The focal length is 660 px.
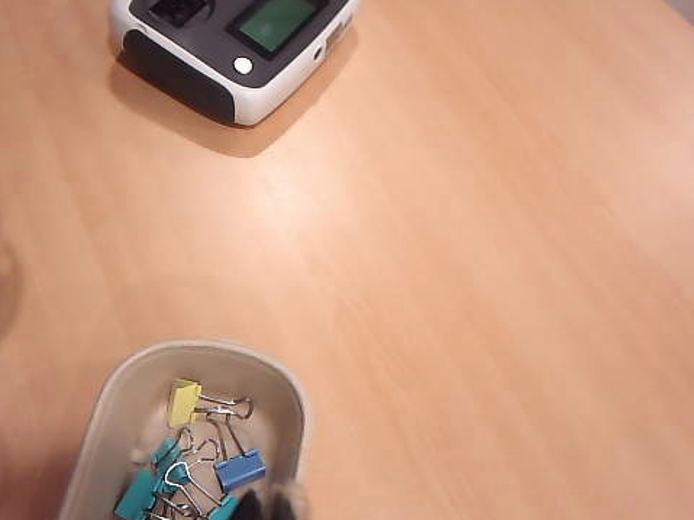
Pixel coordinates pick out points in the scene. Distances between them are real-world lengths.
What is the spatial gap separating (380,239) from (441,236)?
0.148ft

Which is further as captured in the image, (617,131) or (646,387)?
(617,131)

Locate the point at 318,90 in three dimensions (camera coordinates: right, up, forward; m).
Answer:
(-0.024, 0.140, 0.539)

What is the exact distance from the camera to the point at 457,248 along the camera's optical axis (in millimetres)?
479

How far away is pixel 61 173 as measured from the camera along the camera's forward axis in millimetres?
473

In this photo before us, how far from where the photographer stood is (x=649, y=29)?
0.617 m

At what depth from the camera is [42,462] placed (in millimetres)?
377

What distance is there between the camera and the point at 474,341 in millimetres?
445

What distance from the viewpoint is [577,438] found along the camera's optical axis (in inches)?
16.58

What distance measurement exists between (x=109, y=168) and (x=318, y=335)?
0.658 ft

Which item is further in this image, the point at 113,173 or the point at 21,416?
the point at 113,173

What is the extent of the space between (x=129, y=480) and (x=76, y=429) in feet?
0.158

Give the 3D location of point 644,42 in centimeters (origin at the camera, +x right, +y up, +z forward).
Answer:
(26.8, 19.7, 60.7)

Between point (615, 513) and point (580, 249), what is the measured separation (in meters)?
0.182

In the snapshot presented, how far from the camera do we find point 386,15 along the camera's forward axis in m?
0.591

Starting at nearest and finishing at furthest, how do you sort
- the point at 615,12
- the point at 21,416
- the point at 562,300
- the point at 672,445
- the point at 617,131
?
the point at 21,416, the point at 672,445, the point at 562,300, the point at 617,131, the point at 615,12

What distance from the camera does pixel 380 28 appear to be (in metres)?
0.582

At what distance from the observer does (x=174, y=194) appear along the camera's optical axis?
1.559 feet

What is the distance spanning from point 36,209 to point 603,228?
41.2 cm

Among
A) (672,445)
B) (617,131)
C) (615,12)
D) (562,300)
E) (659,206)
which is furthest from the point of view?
(615,12)

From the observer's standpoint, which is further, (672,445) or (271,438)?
(672,445)

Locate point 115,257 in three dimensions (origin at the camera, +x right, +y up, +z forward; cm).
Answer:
(-15.9, 0.2, 44.6)

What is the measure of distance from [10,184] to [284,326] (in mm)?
224
